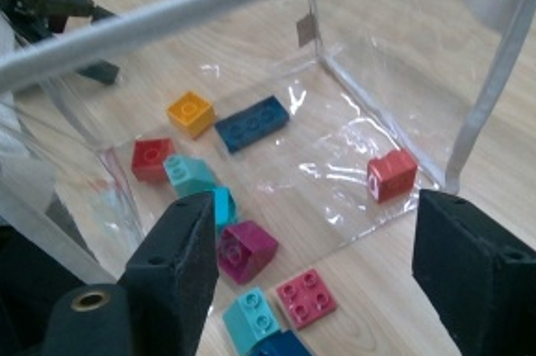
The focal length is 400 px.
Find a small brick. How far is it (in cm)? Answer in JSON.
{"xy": [306, 299], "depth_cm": 27.4}
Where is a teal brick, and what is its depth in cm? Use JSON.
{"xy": [249, 317], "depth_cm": 25.4}
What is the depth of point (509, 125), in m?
0.34
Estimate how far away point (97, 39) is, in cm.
12.5
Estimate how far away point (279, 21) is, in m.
0.46
